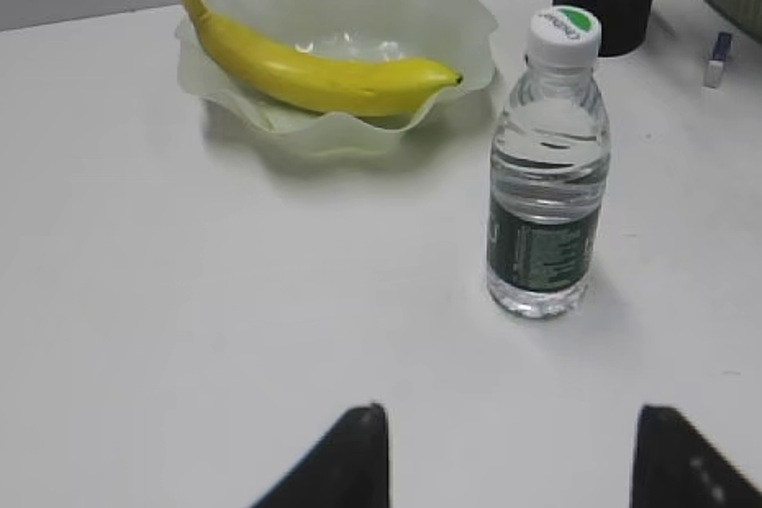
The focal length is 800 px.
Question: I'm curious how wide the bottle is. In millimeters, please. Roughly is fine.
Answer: 57

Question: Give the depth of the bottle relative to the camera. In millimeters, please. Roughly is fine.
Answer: 378

